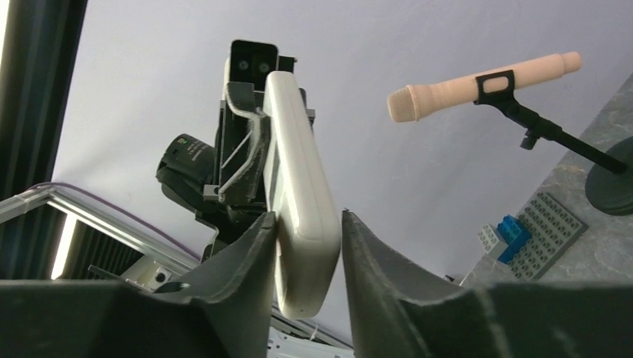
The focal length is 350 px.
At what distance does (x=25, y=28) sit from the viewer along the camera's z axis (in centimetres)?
174.7

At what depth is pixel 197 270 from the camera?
8.6 centimetres

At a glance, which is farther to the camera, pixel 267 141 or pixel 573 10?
pixel 573 10

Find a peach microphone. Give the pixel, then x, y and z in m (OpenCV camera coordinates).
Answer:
[474, 83], at (0.199, -0.120, 0.443)

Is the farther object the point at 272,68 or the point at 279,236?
the point at 272,68

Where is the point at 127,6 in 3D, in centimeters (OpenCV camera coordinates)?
(-37.0, -33.8, 67.8)

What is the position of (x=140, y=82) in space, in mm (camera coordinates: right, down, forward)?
(-366, -201, 728)

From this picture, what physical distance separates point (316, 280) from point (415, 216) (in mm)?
650

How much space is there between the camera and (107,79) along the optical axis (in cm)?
73.5

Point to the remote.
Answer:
[295, 169]

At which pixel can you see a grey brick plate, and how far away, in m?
(537, 232), 0.562 m

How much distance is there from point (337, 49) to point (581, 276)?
1.688 ft

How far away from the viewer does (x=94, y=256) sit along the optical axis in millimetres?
3718

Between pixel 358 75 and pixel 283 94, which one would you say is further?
pixel 358 75

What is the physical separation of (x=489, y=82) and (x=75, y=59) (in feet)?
2.603

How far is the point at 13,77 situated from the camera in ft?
5.855

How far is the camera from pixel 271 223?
0.413 feet

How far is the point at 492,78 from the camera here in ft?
1.436

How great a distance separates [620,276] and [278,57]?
454 mm

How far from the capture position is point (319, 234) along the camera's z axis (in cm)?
11.5
